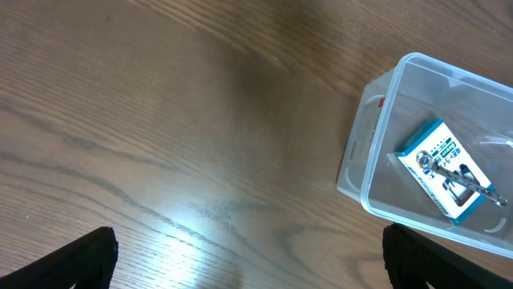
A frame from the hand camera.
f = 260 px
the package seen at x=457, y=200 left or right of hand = right
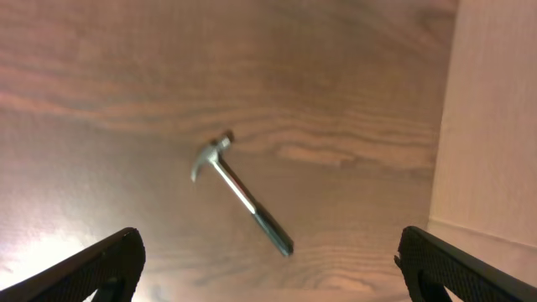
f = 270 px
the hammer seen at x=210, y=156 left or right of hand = left
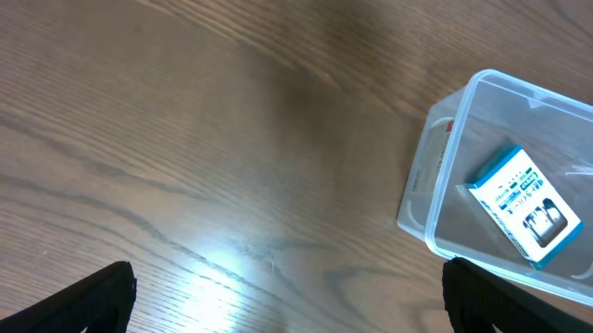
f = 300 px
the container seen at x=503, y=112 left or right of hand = right
